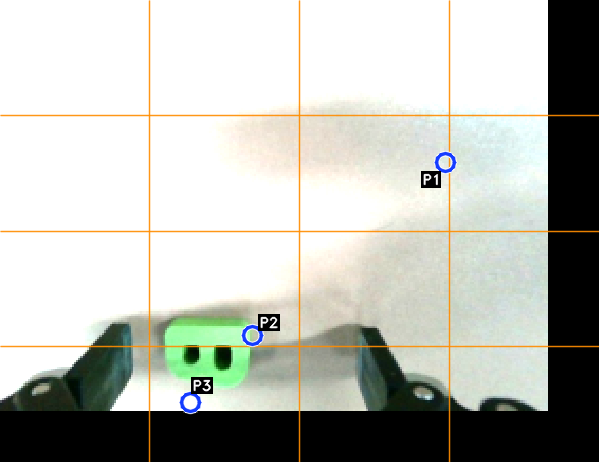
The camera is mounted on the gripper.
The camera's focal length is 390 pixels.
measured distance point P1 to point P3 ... 14 centimetres.
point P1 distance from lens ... 14 centimetres.
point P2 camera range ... 15 centimetres.
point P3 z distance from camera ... 16 centimetres.
